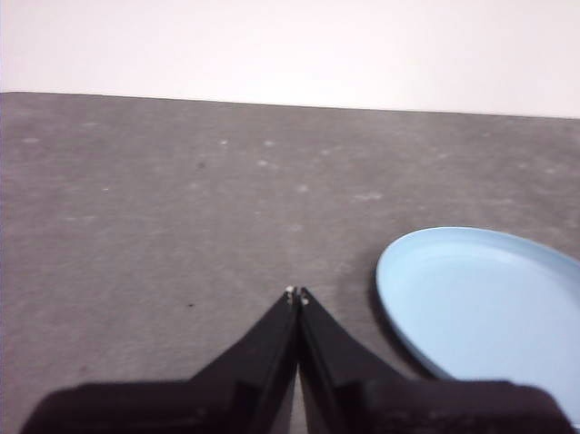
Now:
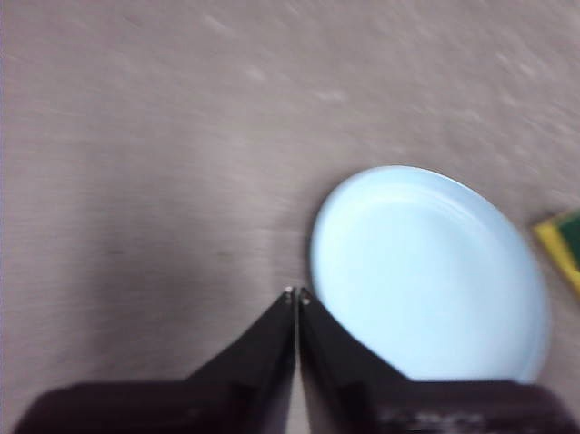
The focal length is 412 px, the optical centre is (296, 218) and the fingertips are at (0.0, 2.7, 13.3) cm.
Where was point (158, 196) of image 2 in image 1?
[228, 265]
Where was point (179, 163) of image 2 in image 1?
[244, 244]
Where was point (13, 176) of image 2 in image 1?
[108, 257]
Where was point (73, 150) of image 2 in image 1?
[156, 240]
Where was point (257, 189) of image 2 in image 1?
[316, 258]
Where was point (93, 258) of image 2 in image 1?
[171, 309]
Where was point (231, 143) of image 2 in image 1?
[287, 229]
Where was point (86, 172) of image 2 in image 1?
[167, 252]
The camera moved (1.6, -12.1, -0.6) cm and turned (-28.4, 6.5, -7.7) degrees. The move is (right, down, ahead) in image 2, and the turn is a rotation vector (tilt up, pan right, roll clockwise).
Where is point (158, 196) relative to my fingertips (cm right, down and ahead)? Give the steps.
Match in image 1: (228, 265)
Lens distortion: small
With the camera's turn undone = (228, 265) rotated by (28.4, -6.5, 7.7) degrees = (179, 37)
Disparity in y = 37 - 196 = -159 px
Pixels from centre = 37 - 218 = -181 px
Depth = (focal length * move down - pixels from centre * move ahead) / disparity = (412 * (-12.1) - (-181) * (-0.6)) / (-159) = (-4985.2 - 108.6) / (-159) = -5093.8 / (-159) = 32.0 cm
Right of the camera = (x - centre x) * depth / focal length = (158 - 296) * 32.0 / 412 = -10.7 cm
Down from the camera = (y - centre y) * depth / focal length = (196 - 218) * 32.0 / 412 = -1.7 cm
From the fingertips = (right, down, depth) - fingertips = (-10.7, -1.7, 32.0) - (0.0, 2.7, 13.3) = (-10.7, -4.4, 18.7) cm
Would closing now pinch that exact spot? no
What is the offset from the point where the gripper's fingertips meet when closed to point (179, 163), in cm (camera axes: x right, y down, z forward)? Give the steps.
Match in image 1: (244, 244)
Lens distortion: small
With the camera's turn undone = (244, 244) rotated by (28.4, -6.5, 7.7) degrees = (198, 14)
Disparity in y = 14 - 163 = -149 px
Pixels from centre = 14 - 218 = -204 px
Depth = (focal length * move down - pixels from centre * move ahead) / disparity = (412 * (-12.1) - (-204) * (-0.6)) / (-149) = (-4985.2 - 122.4) / (-149) = -5107.6 / (-149) = 34.3 cm
Right of the camera = (x - centre x) * depth / focal length = (179 - 296) * 34.3 / 412 = -9.7 cm
Down from the camera = (y - centre y) * depth / focal length = (163 - 218) * 34.3 / 412 = -4.6 cm
From the fingertips = (right, down, depth) - fingertips = (-9.7, -4.6, 34.3) - (0.0, 2.7, 13.3) = (-9.7, -7.3, 21.0) cm
Would closing now pinch that exact spot? no
